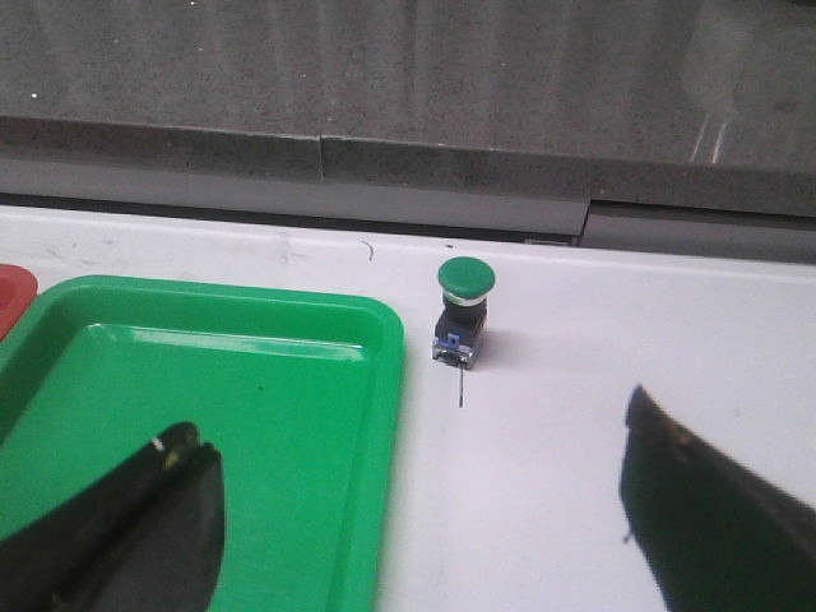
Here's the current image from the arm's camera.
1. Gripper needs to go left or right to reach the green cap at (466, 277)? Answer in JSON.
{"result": "right"}
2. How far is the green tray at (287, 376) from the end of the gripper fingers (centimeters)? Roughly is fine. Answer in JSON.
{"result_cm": 33}
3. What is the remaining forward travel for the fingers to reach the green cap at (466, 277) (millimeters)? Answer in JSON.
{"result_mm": 289}
